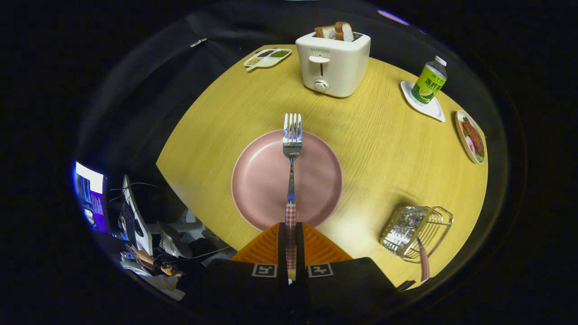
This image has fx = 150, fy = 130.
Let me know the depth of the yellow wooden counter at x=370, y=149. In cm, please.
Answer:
About 25.2 cm.
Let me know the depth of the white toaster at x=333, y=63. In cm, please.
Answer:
About 19.0 cm.
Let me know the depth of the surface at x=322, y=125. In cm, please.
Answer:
About 28.3 cm.
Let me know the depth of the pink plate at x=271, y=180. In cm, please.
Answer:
About 26.5 cm.
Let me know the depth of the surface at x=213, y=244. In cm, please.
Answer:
About 88.9 cm.
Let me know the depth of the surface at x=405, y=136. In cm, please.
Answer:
About 24.2 cm.
